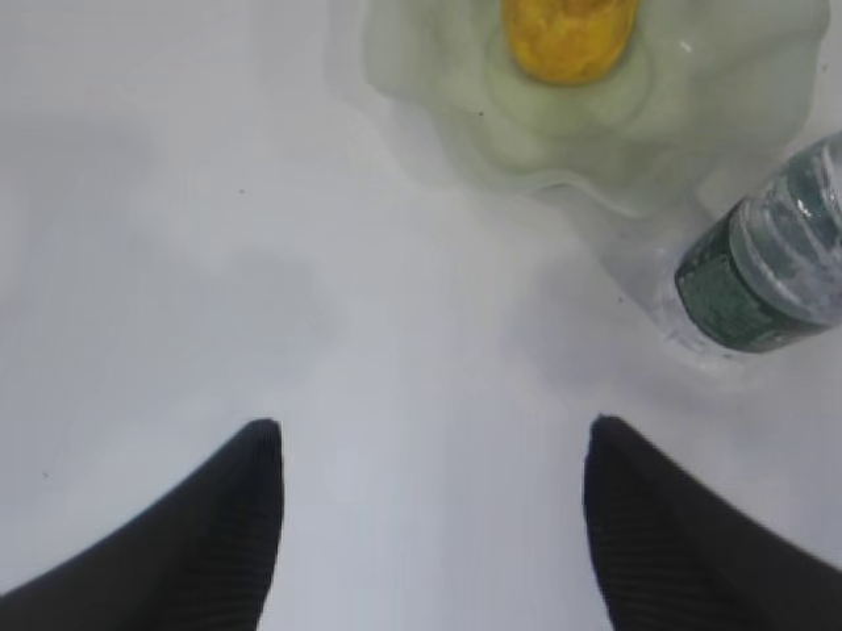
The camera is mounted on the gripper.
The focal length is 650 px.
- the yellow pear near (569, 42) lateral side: right
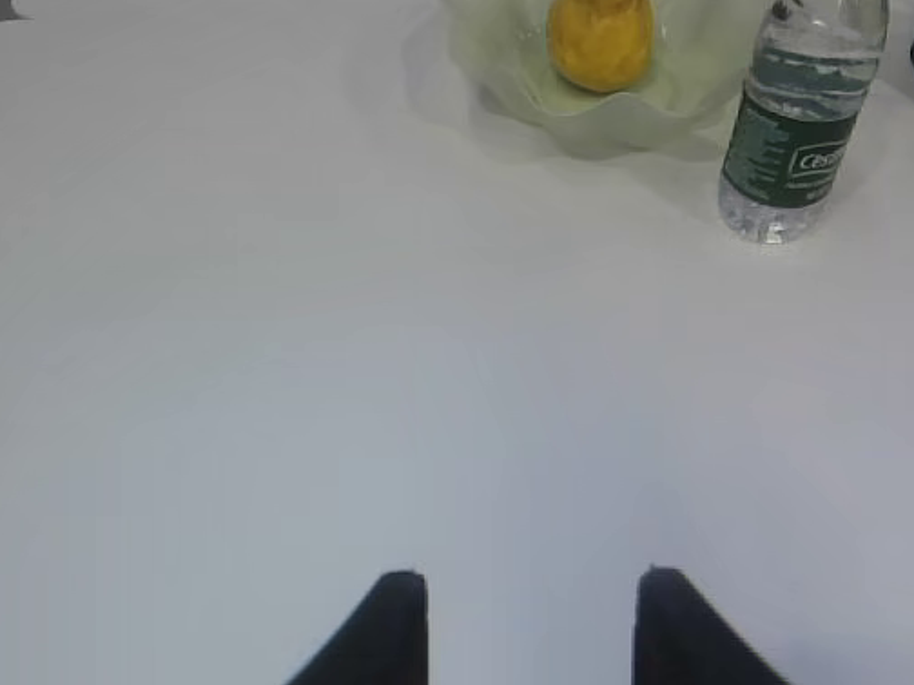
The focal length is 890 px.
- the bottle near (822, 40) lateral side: right
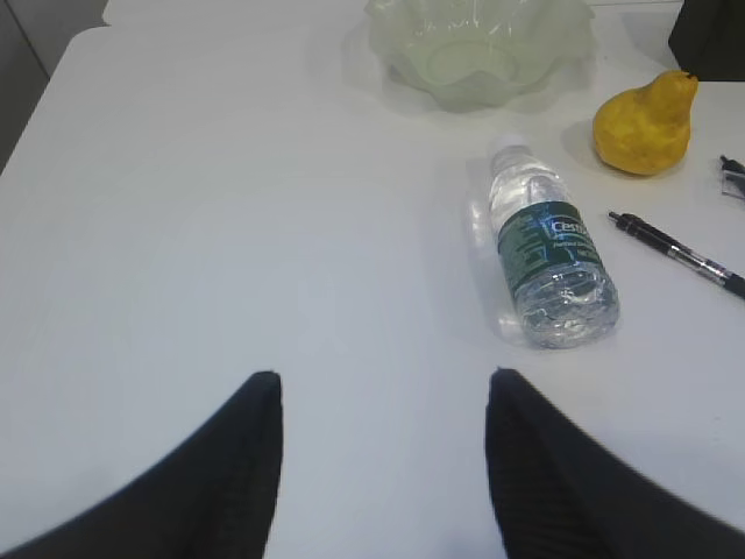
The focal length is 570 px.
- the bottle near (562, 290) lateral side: right
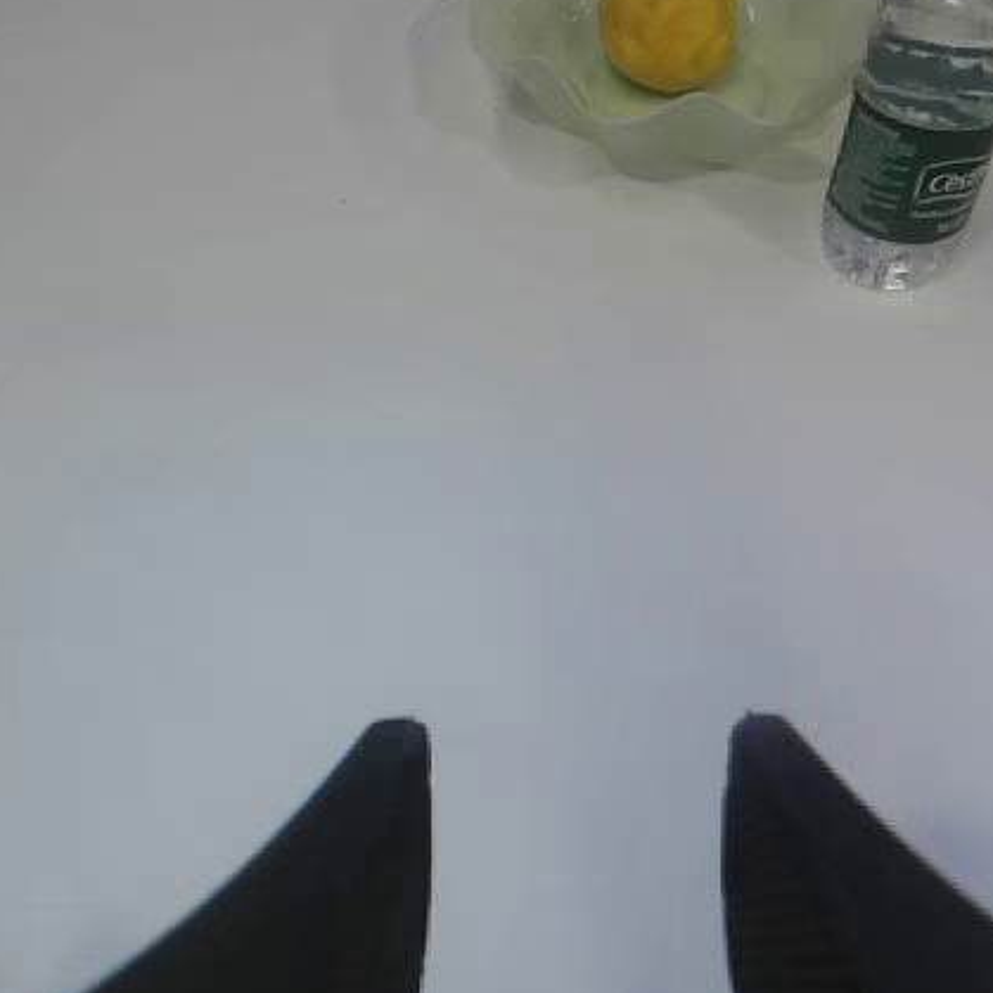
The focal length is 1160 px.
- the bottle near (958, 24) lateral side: right
